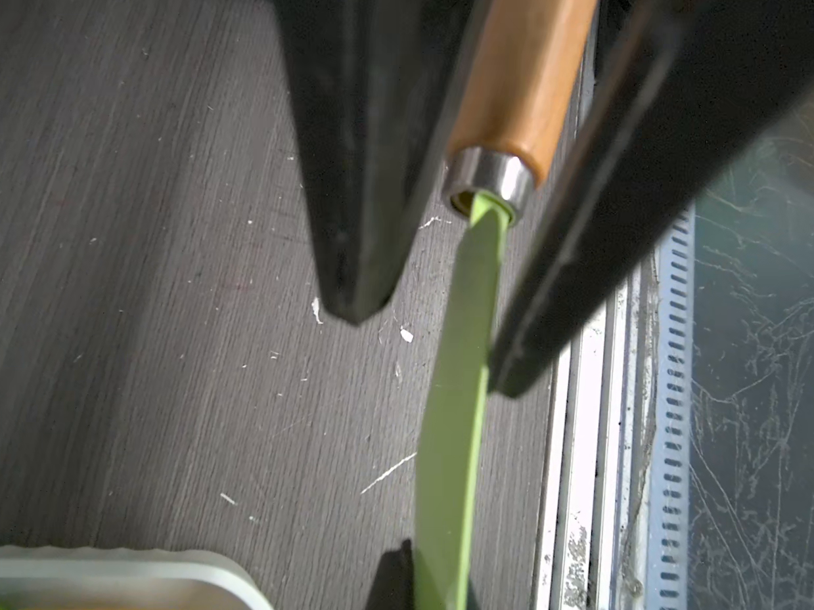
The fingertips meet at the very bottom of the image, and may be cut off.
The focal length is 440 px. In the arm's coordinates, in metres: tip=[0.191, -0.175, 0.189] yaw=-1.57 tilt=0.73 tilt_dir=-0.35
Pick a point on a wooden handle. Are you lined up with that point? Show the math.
Wooden handle: at (526, 65)
Going straight down, the gripper lands at: (326, 482)
Error right in the image ≈ 0.012 m
Error up in the image ≈ 0.092 m
Image right, in the arm's axes = (cos(yaw), sin(yaw)) = (cos(-1.57), sin(-1.57)) = (0.001, -1.000)
Image up, in the arm's axes = (-sin(yaw), cos(yaw)) = (1.000, 0.001)
Move = error right × image right + error up × image up = 0.012 × (0.001, -1.000) + 0.092 × (1.000, 0.001) = (0.092, -0.012) m
Target = tip + move = (0.191, -0.175) + (0.092, -0.012) = (0.283, -0.187) m
Length of the move = √(0.092² + (-0.012)²) = 0.093 m
Lined up (within 0.02 m)? 0.093 ≥ 0.02, so no
